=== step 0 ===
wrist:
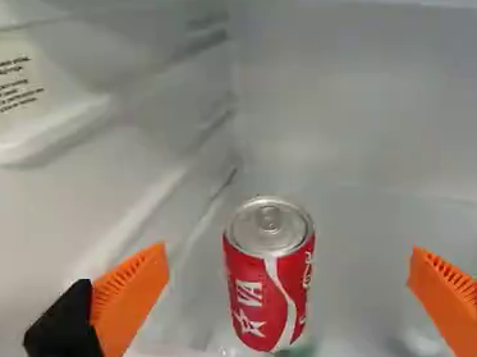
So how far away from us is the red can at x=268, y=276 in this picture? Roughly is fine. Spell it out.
one hundred seventy-six millimetres
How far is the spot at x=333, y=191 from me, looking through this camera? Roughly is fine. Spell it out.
four hundred eleven millimetres
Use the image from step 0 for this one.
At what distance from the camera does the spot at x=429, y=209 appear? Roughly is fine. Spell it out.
three hundred seventy-two millimetres
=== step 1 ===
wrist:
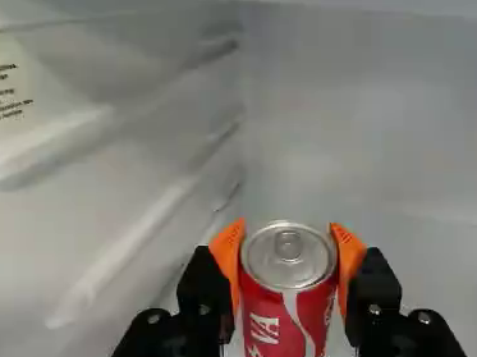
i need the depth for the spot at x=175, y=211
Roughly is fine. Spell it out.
two hundred seventy millimetres
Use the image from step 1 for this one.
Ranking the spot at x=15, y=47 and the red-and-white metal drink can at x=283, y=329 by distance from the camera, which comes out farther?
the red-and-white metal drink can at x=283, y=329
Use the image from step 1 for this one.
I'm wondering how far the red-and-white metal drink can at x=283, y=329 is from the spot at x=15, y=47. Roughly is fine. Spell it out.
one hundred seventy-two millimetres
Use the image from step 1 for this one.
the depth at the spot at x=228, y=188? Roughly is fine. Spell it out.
three hundred seventy-seven millimetres
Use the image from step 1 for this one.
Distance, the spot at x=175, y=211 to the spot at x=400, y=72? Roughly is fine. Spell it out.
two hundred sixty-eight millimetres
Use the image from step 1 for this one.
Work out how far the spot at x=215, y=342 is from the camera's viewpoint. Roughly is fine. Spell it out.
one hundred fourteen millimetres
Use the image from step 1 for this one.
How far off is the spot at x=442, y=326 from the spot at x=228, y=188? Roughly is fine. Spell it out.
two hundred ninety-one millimetres
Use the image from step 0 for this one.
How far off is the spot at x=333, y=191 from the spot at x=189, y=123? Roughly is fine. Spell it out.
two hundred twenty-one millimetres
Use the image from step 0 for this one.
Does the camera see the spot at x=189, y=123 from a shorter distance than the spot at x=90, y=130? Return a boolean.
false
